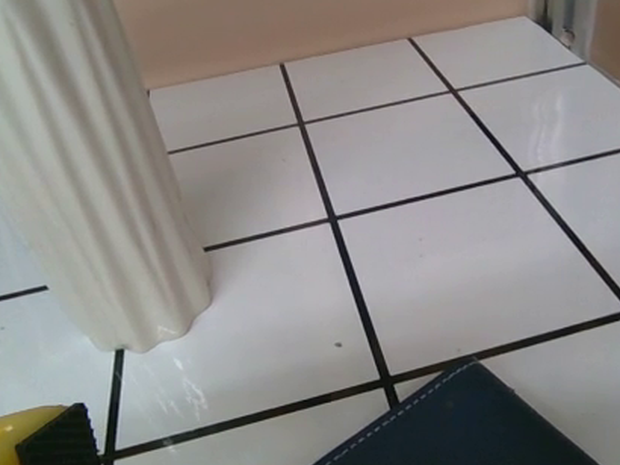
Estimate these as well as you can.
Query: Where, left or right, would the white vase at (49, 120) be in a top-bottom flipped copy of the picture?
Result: left
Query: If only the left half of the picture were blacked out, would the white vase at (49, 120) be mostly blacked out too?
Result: yes
